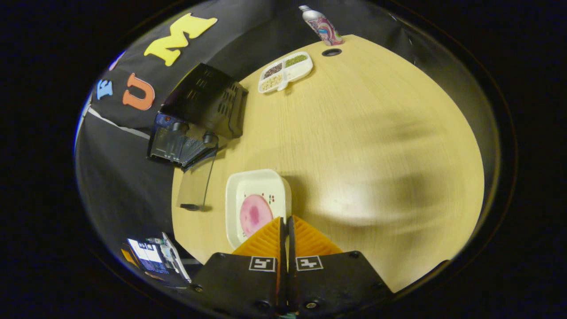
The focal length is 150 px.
Need depth of the oven at (201, 110) from the camera. -> 0.235 m
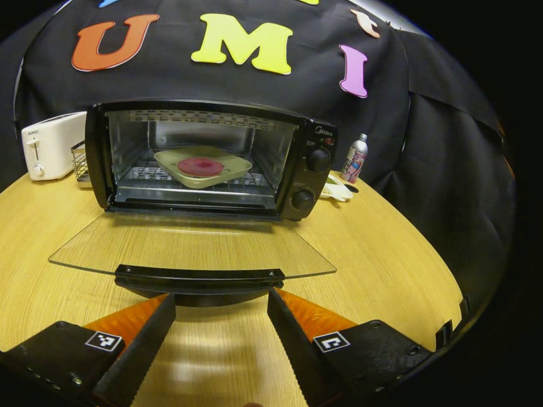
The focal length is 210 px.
Need depth of the oven door handle at (199, 275) from the camera. -> 0.134 m
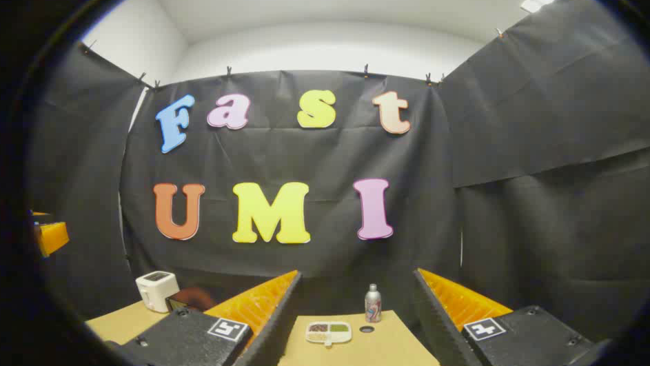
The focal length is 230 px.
Need depth of the point at (401, 276) from the camera. -> 0.889 m
